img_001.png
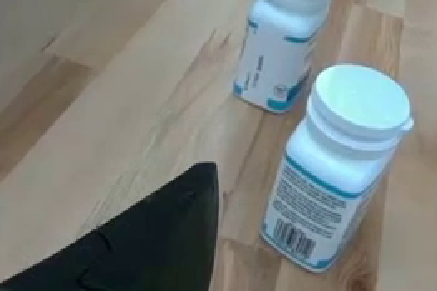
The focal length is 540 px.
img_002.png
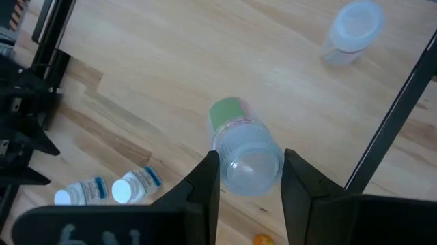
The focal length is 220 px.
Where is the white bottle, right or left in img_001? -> right
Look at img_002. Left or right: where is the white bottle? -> left
